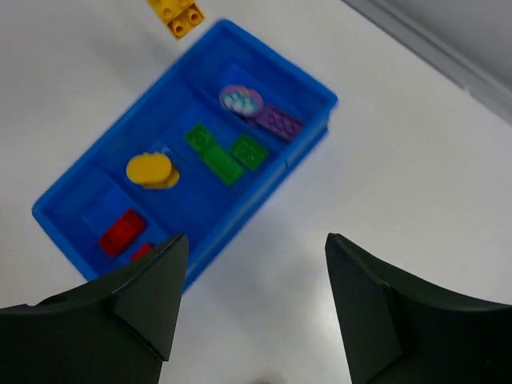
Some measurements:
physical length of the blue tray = 0.347 meters.
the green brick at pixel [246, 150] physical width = 0.032 meters.
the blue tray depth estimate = 0.433 meters.
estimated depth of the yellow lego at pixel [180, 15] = 0.279 meters.
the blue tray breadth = 0.205 meters.
